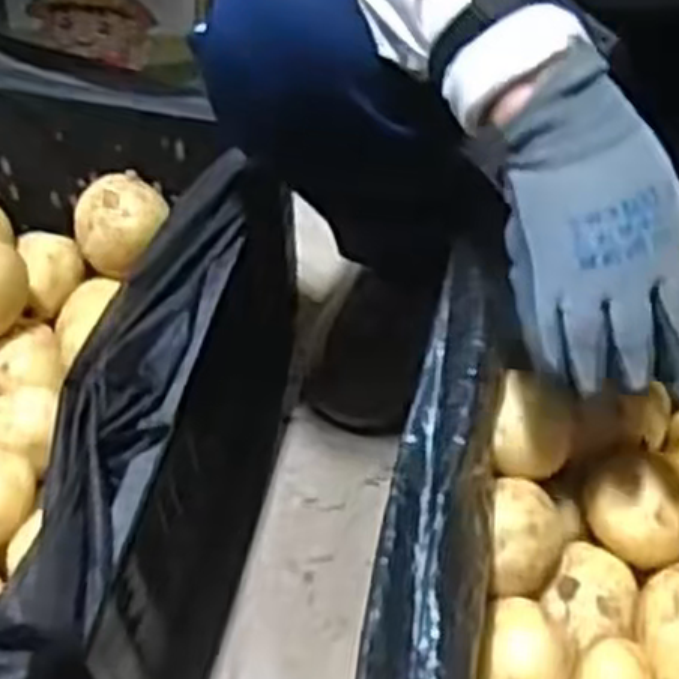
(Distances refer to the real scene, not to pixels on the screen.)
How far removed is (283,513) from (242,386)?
0.11 meters

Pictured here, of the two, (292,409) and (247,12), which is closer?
(247,12)

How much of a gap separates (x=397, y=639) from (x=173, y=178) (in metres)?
0.42

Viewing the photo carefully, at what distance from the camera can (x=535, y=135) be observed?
524mm

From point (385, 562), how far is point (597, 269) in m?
0.17

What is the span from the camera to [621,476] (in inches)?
25.90

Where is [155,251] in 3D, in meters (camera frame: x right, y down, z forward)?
(-0.119, -0.057, 0.722)

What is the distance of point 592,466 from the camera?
2.218ft

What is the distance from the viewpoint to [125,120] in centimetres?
80.4

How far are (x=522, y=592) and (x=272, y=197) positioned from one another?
0.30 metres

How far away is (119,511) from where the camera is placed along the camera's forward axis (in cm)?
61.0

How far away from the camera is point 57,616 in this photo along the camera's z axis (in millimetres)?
557

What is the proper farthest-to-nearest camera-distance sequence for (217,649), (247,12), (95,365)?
(217,649), (95,365), (247,12)

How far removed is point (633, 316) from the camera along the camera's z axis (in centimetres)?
53.6

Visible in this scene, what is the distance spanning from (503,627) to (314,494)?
0.932 ft

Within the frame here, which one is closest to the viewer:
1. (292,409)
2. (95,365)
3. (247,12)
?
(247,12)

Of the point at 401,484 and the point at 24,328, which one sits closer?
the point at 401,484

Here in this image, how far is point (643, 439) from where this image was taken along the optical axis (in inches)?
26.89

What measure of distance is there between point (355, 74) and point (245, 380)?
0.948ft

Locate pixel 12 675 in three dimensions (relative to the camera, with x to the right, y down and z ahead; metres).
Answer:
(-0.163, 0.166, 0.572)

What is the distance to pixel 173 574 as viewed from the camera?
74.8 centimetres

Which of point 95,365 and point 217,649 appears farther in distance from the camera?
point 217,649

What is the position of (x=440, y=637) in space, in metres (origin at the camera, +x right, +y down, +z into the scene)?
(0.044, 0.130, 0.512)
